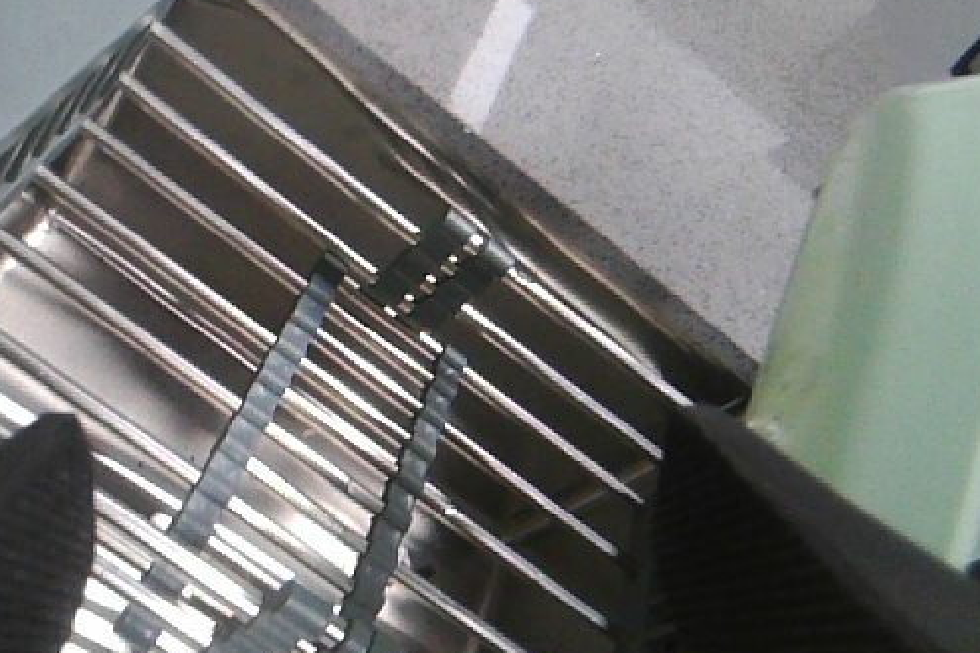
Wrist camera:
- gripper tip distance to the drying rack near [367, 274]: 321 mm
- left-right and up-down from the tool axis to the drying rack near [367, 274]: left by 2 mm and down by 107 mm
